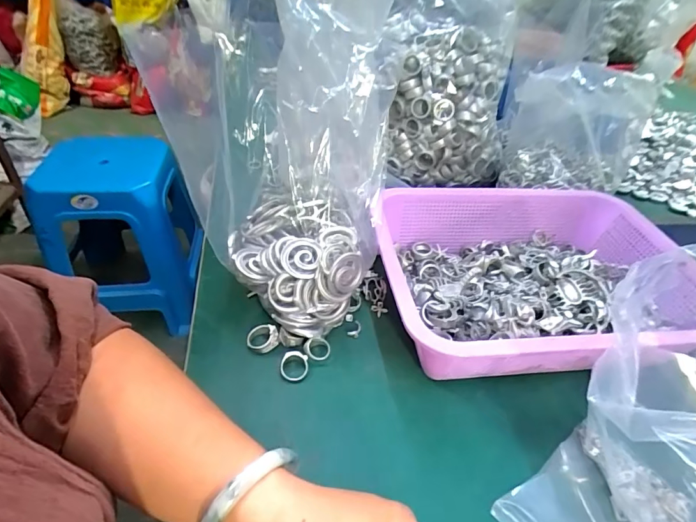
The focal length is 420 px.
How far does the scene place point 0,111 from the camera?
55.28 inches

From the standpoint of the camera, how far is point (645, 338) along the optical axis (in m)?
0.317

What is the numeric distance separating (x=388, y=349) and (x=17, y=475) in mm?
273

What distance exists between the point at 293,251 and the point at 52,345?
0.611ft

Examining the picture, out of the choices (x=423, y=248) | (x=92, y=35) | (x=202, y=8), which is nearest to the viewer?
(x=423, y=248)

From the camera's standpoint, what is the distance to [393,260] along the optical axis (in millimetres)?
369

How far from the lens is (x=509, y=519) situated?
0.280 metres

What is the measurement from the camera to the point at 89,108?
2196 millimetres

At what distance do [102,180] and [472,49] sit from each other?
1241mm

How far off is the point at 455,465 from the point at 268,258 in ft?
0.740

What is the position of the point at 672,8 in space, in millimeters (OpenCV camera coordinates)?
(899, -698, 1148)

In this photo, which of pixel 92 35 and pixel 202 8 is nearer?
pixel 202 8

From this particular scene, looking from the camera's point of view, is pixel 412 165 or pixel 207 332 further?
pixel 412 165

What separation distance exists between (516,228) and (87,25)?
2452 millimetres

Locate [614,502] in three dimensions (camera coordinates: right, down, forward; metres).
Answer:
(0.189, 0.171, 0.294)

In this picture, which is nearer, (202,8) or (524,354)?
(524,354)

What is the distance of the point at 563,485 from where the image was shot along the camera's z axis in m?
0.296

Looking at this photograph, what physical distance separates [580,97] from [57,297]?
56.4 cm

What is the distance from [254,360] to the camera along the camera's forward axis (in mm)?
368

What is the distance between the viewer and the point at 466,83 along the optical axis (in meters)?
0.517

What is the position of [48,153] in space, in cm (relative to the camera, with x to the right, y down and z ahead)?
(-106.3, -38.1, 150.2)

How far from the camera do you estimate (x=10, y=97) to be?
1402 millimetres

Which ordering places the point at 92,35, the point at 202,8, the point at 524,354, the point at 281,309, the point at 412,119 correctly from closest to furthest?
the point at 524,354 < the point at 281,309 < the point at 412,119 < the point at 202,8 < the point at 92,35
